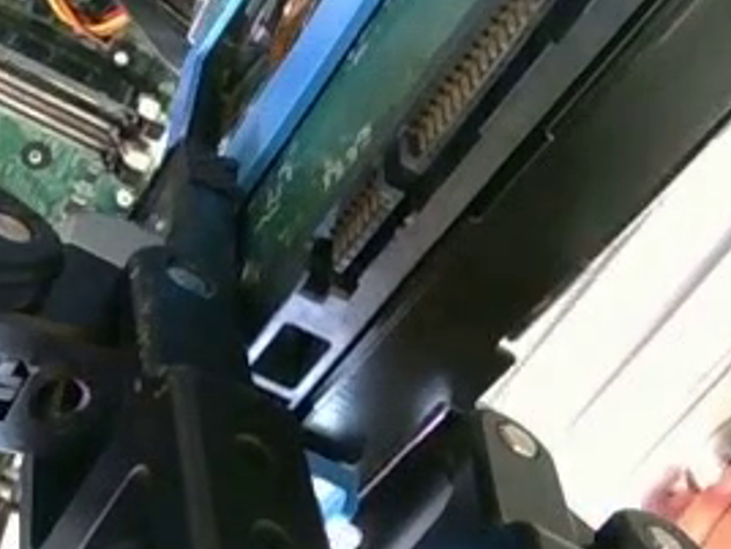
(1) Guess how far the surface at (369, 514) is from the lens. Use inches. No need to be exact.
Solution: 5
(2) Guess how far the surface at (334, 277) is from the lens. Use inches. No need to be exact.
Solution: 5
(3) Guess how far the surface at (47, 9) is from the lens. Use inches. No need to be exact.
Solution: 15
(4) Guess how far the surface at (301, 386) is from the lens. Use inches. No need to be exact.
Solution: 5
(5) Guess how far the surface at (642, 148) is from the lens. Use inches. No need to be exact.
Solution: 4
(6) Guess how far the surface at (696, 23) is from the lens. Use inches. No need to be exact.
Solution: 4
